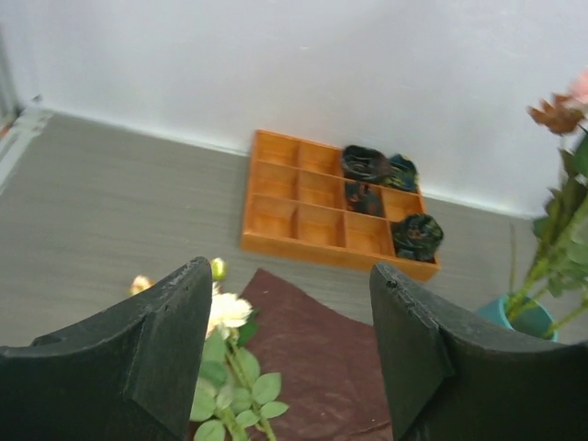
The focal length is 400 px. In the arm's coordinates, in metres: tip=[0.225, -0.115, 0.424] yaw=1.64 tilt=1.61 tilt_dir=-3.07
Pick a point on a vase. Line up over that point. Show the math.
Vase: pixel (532, 323)
Spot straight below the gripper: below the image
Error right in the image ~ 0.360 m
Error up in the image ~ 0.132 m
Image right, in the arm's axes = (cos(yaw), sin(yaw)) = (cos(1.64), sin(1.64)) = (-0.069, 0.998)
Image up, in the arm's axes = (-sin(yaw), cos(yaw)) = (-0.998, -0.069)
Move = error right * image right + error up * image up = 0.360 * (-0.069, 0.998) + 0.132 * (-0.998, -0.069) = (-0.157, 0.350) m
New position = tip + move = (0.225, -0.115) + (-0.157, 0.350) = (0.068, 0.235) m
Length of the move = sqrt((-0.157)**2 + 0.350**2) = 0.384 m
Already lined up (within 0.02 m)? 0.384 >= 0.02, so no
